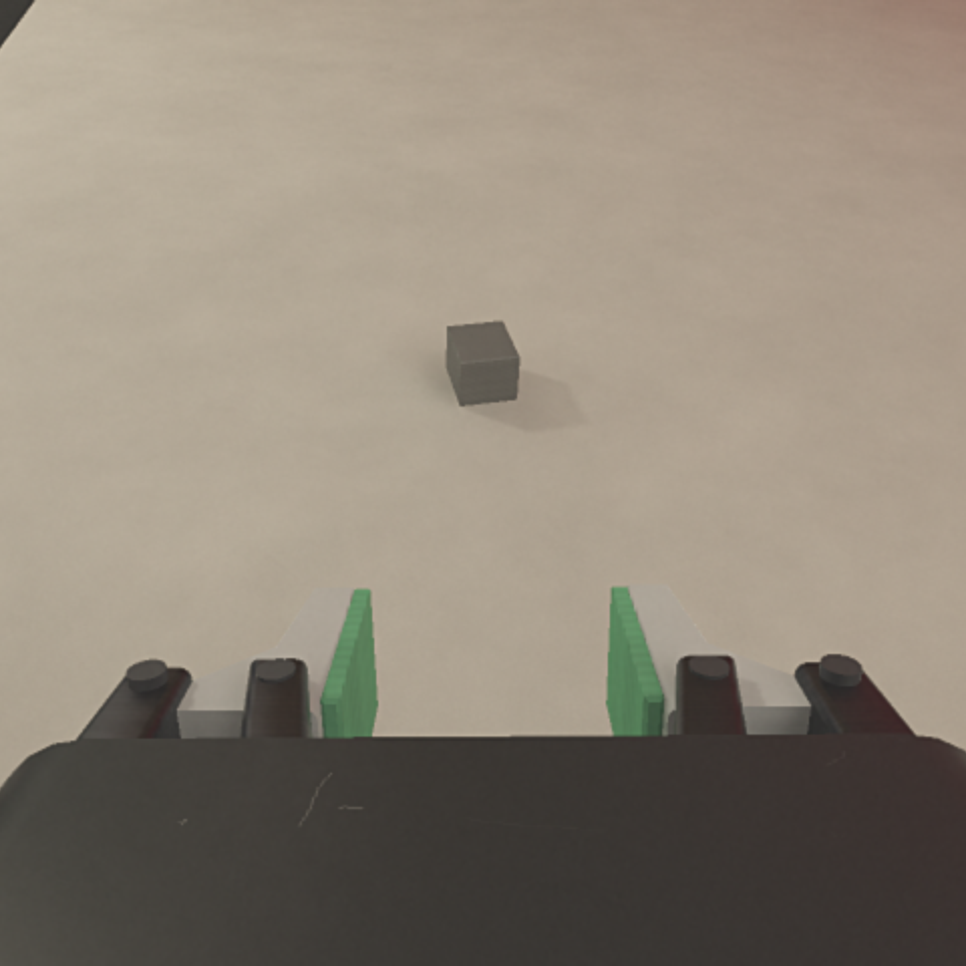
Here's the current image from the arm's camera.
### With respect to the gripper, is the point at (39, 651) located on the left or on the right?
left

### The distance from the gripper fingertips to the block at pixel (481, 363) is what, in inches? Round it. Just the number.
9

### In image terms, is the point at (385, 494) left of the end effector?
yes

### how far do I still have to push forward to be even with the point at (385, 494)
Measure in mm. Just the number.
191

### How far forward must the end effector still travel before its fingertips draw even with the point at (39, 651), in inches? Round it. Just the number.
5

